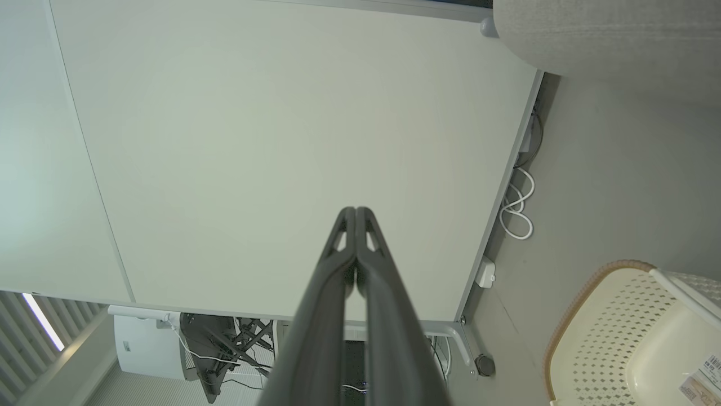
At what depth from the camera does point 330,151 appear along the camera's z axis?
72.5 cm

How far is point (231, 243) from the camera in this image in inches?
33.45

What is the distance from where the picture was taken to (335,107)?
0.675 metres

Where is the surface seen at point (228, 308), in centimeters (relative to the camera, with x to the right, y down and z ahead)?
(-46.7, 38.7, 97.6)

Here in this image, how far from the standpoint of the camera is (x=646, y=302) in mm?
373

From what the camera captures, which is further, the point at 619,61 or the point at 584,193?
the point at 584,193

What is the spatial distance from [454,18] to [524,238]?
1.951 feet

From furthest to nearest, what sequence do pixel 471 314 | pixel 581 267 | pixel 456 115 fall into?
pixel 471 314 > pixel 456 115 > pixel 581 267

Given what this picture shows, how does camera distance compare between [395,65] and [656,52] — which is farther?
[395,65]

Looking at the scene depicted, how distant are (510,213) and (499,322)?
1.143 feet

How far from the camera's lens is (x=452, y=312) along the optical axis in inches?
39.09

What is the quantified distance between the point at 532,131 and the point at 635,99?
0.268 m

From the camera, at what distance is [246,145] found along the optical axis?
2.344 ft

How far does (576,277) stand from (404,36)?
652mm

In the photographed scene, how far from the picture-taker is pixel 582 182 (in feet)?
1.917

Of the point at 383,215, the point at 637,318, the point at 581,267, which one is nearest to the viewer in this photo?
the point at 637,318

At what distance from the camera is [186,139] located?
70.5cm

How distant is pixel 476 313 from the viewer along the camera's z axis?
100.9cm

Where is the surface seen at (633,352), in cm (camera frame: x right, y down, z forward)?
(44.7, 24.7, 41.6)

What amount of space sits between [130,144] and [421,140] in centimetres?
76.6

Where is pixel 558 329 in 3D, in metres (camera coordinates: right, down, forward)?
(0.318, 0.204, 0.424)

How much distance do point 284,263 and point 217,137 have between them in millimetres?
426
